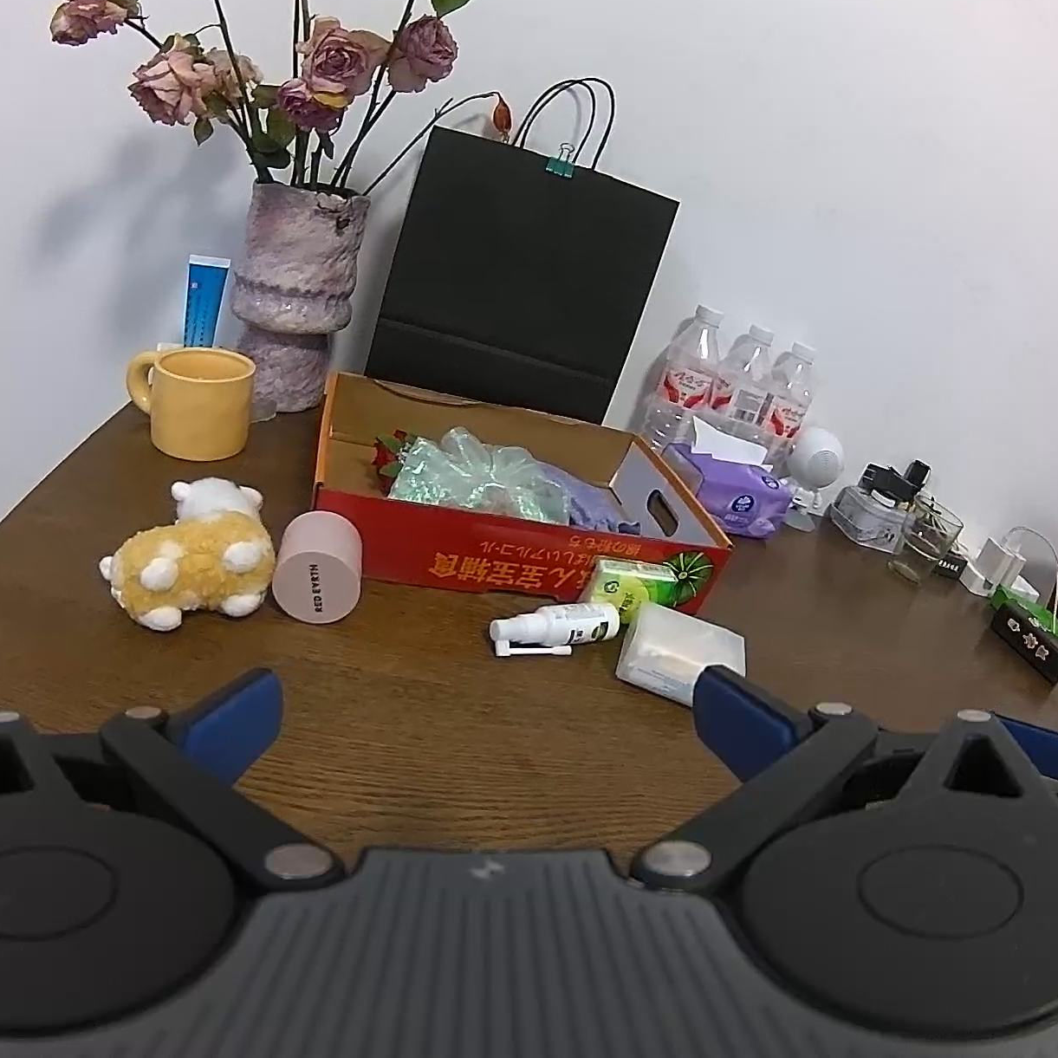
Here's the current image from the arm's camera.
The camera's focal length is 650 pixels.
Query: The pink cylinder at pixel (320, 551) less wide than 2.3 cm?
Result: No
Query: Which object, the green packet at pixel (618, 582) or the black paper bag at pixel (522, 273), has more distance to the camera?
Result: Comparing the black paper bag at pixel (522, 273) and the green packet at pixel (618, 582), the more distant object is the black paper bag.
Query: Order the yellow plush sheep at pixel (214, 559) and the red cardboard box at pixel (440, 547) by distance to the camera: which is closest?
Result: Checking the yellow plush sheep at pixel (214, 559) against the red cardboard box at pixel (440, 547), the one with less depth is the yellow plush sheep.
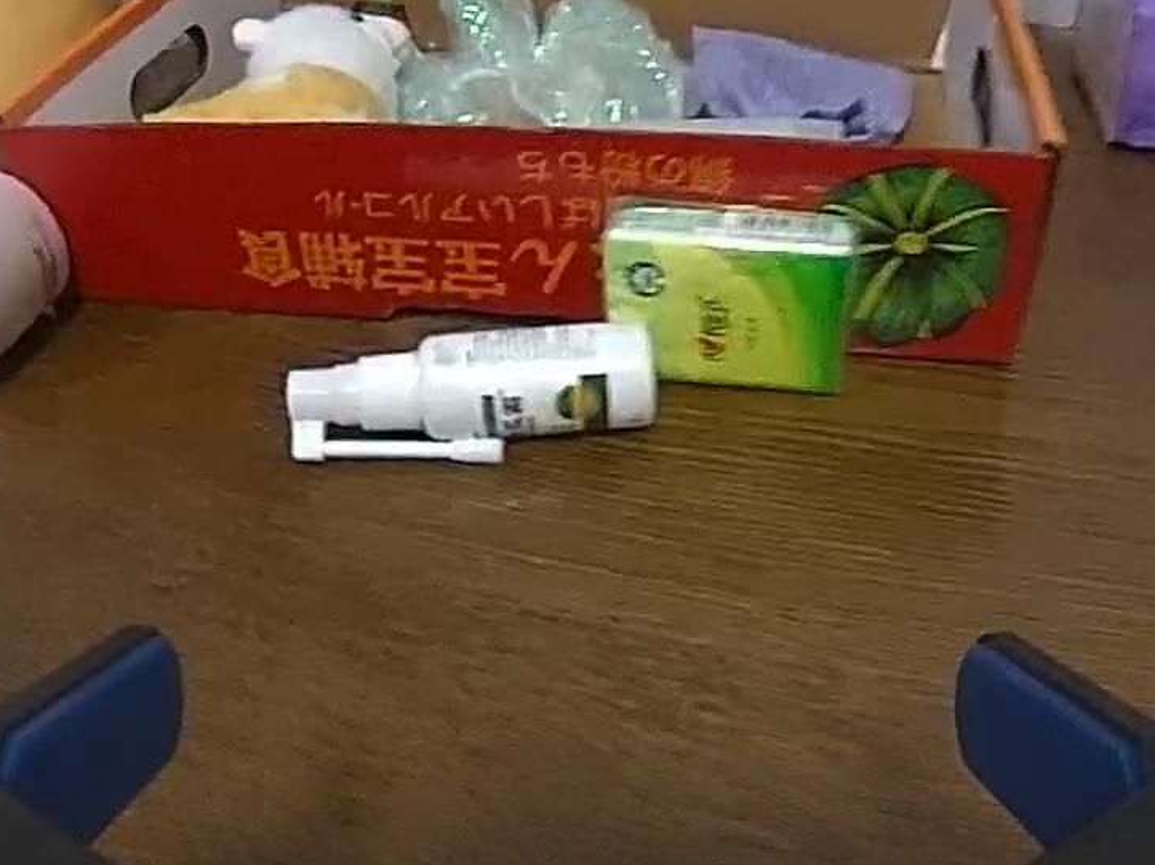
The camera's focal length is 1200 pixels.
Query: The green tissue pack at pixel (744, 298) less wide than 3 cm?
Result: No
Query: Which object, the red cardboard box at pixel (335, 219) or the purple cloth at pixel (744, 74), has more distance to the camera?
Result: Comparing the purple cloth at pixel (744, 74) and the red cardboard box at pixel (335, 219), the more distant object is the purple cloth.
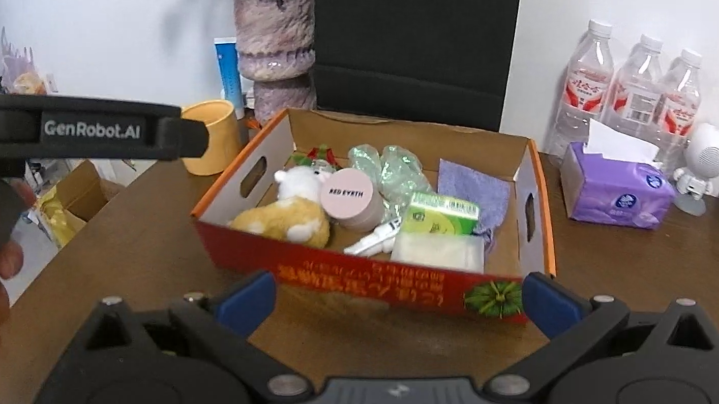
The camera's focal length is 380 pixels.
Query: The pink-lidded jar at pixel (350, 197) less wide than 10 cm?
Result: Yes
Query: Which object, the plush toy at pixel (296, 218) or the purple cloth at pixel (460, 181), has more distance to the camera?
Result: Comparing the purple cloth at pixel (460, 181) and the plush toy at pixel (296, 218), the more distant object is the purple cloth.
